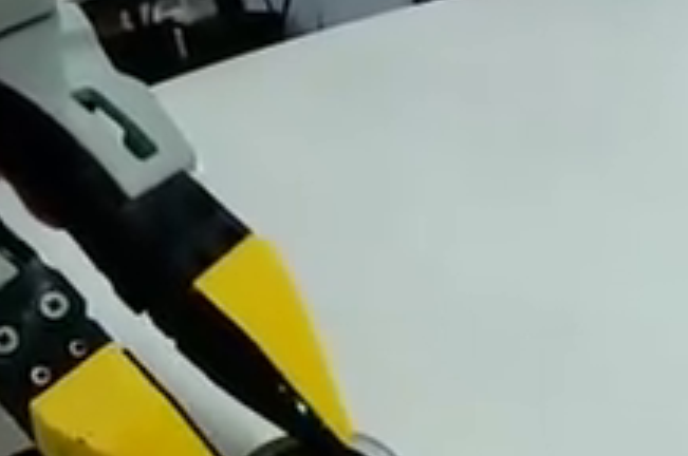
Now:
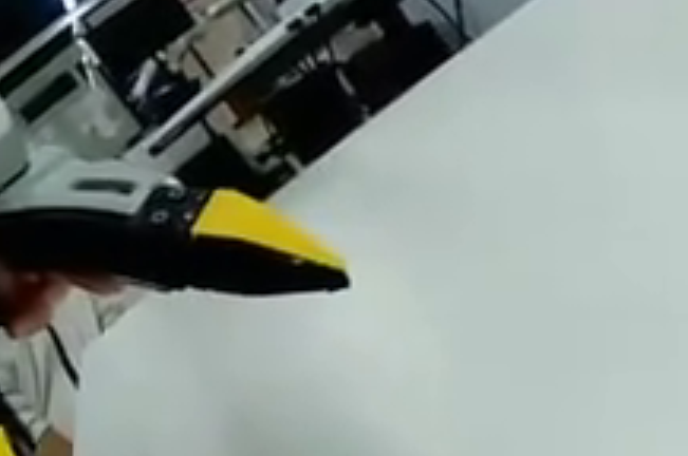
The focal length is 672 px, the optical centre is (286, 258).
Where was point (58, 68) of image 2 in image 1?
out of view
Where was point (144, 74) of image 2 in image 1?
out of view
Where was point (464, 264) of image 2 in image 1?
hidden
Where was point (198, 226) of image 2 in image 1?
moved
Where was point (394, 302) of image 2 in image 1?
hidden
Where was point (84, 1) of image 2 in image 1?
out of view
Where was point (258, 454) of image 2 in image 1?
out of view
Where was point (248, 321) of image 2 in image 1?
out of view
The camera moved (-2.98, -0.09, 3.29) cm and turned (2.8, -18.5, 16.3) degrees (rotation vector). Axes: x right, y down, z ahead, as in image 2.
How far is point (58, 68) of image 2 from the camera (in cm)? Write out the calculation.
Match in image 1: out of view, so can't triangulate
Depth ≈ 502.6 cm
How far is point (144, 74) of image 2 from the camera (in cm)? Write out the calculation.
Match in image 1: out of view, so can't triangulate
Depth ≈ 345.5 cm
